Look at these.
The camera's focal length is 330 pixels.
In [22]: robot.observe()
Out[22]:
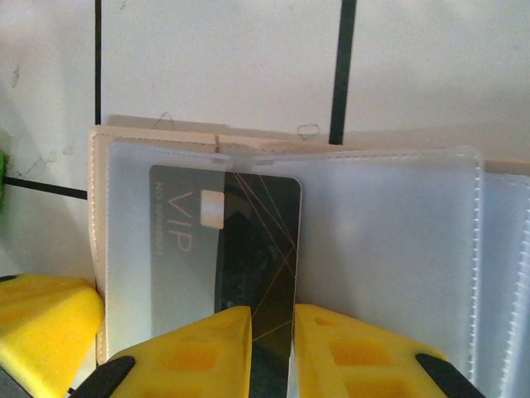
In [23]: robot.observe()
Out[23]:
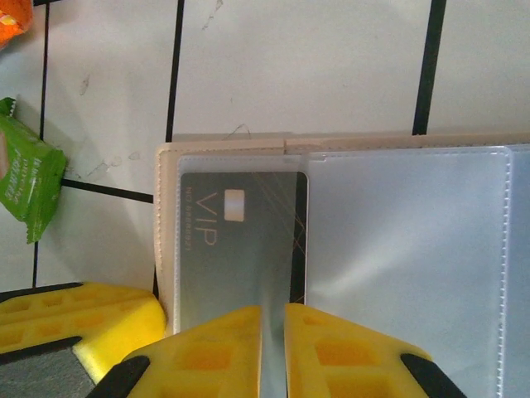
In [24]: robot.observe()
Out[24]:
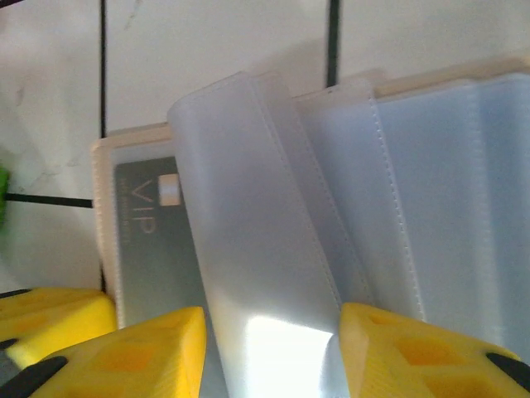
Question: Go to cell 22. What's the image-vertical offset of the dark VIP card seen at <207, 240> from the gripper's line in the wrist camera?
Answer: Up by 1.7cm.

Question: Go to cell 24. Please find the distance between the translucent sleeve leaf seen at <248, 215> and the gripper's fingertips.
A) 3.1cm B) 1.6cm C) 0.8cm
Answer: A)

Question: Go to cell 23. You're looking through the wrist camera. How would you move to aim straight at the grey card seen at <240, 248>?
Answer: Left by 1.1cm, up by 0.5cm.

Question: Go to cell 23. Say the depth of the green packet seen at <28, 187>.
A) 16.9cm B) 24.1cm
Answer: A)

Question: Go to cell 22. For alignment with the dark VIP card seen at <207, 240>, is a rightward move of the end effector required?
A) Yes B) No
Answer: B)

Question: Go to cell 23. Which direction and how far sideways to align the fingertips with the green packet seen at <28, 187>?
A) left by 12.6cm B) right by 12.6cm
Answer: A)

